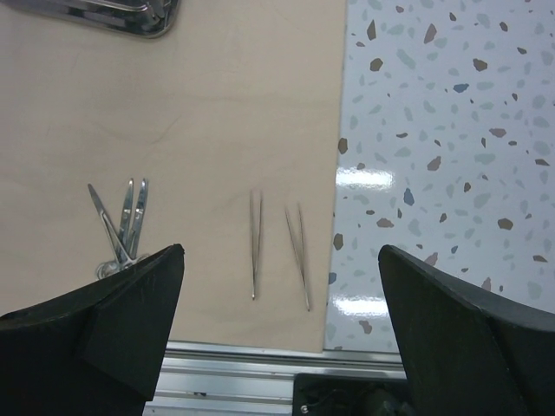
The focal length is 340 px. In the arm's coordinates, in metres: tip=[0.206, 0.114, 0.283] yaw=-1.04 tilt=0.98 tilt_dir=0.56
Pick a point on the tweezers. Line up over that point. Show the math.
Tweezers: at (297, 242)
Going straight down, the gripper lands at: (292, 250)
Offset right in the picture: about 0.007 m
Offset up in the picture: about 0.010 m
Picture right, in the arm's axes = (cos(yaw), sin(yaw)) = (cos(-1.04), sin(-1.04)) = (0.506, -0.862)
Picture up, in the arm's axes = (-sin(yaw), cos(yaw)) = (0.862, 0.506)
Move = offset right * picture right + offset up * picture up = 0.007 * (0.506, -0.862) + 0.010 * (0.862, 0.506) = (0.012, -0.001) m
Target = tip + move = (0.206, 0.114) + (0.012, -0.001) = (0.218, 0.113) m
Distance to move = sqrt(0.012^2 + (-0.001)^2) = 0.012 m
Already lined up (within 0.02 m)? 0.012 < 0.02, so yes
